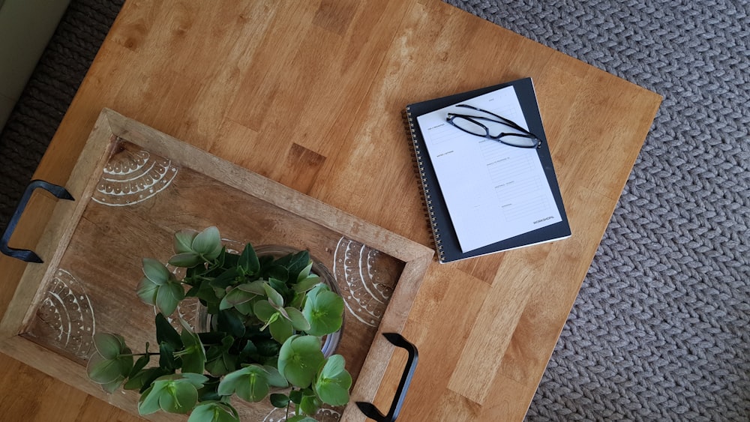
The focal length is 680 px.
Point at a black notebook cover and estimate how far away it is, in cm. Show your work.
Pixel: (433, 186)
Opposite edges: (472, 91), (490, 252)
Size in pixels = sqrt((490 - 472)**2 + (252 - 91)**2) = 162 px
True size ~ 23.0 cm
Depth = focal length * true size / size in pixels = 680 * 23.0 / 162 = 96.5 cm
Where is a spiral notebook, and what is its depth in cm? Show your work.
Pixel: (486, 175)
Opposite edges: (454, 94), (514, 247)
Size in pixels = sqrt((514 - 454)**2 + (247 - 94)**2) = 164 px
True size ~ 23.4 cm
Depth = focal length * true size / size in pixels = 680 * 23.4 / 164 = 97.0 cm
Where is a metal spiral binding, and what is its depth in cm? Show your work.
Pixel: (424, 184)
Opposite edges: (406, 108), (441, 259)
Size in pixels = sqrt((441 - 406)**2 + (259 - 108)**2) = 155 px
True size ~ 22.0 cm
Depth = focal length * true size / size in pixels = 680 * 22.0 / 155 = 96.5 cm
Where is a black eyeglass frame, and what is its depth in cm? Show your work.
Pixel: (487, 130)
Opposite edges: (448, 113), (541, 142)
Size in pixels = sqrt((541 - 448)**2 + (142 - 113)**2) = 97 px
True size ~ 13.9 cm
Depth = focal length * true size / size in pixels = 680 * 13.9 / 97 = 97.4 cm
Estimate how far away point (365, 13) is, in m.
1.007
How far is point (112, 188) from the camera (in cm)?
94.9
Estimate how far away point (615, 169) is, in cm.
97.9
